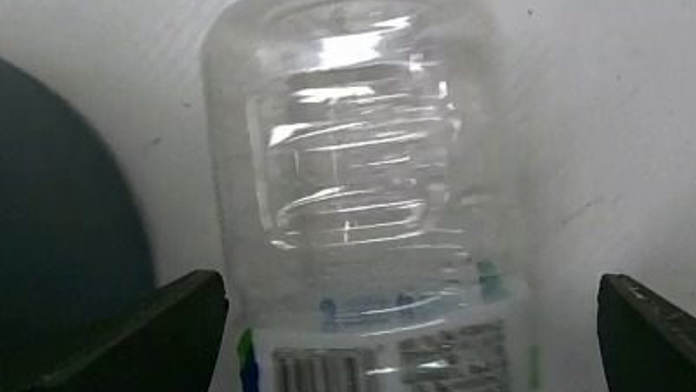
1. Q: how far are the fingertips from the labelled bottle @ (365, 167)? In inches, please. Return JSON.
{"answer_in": 1.1}
